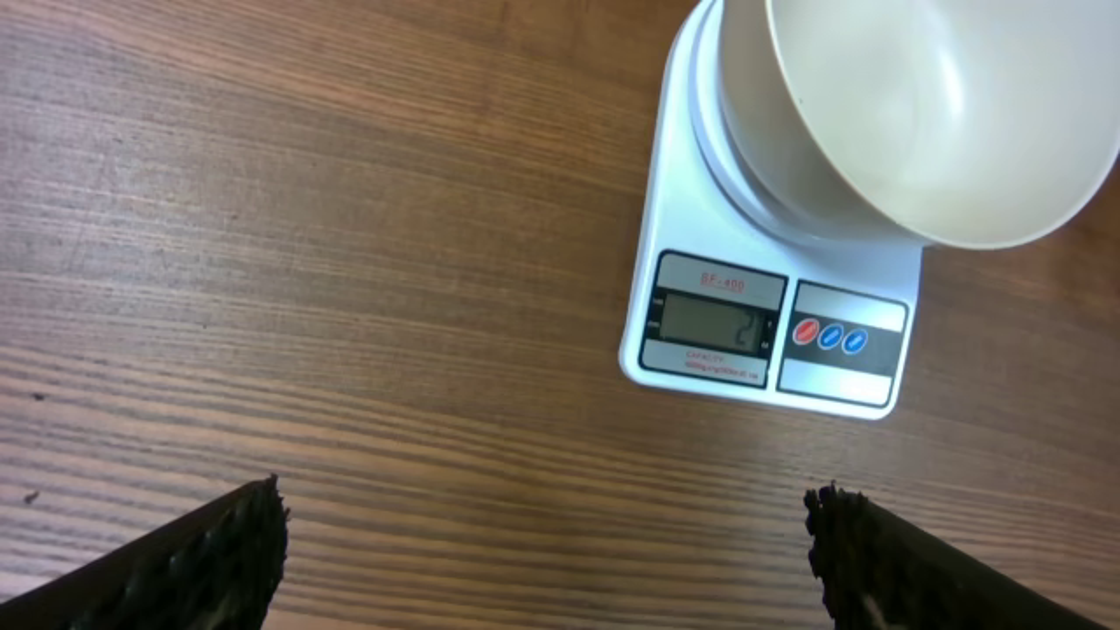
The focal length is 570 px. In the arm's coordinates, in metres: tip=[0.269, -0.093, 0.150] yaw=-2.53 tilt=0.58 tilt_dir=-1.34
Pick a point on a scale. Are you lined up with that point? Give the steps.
Scale: at (772, 314)
Where the gripper would land: (471, 419)
Offset right in the picture: about 0.140 m
Offset up in the picture: about 0.050 m
Picture right, in the arm's axes = (cos(yaw), sin(yaw)) = (cos(-2.53), sin(-2.53)) = (-0.819, -0.574)
Picture up, in the arm's axes = (-sin(yaw), cos(yaw)) = (0.574, -0.819)
Move = offset right * picture right + offset up * picture up = 0.140 * (-0.819, -0.574) + 0.050 * (0.574, -0.819) = (-0.086, -0.121) m
Target = tip + move = (0.269, -0.093) + (-0.086, -0.121) = (0.183, -0.214) m
Distance to move = sqrt((-0.086)^2 + (-0.121)^2) = 0.148 m
Lined up (within 0.02 m)? 0.148 >= 0.02, so no
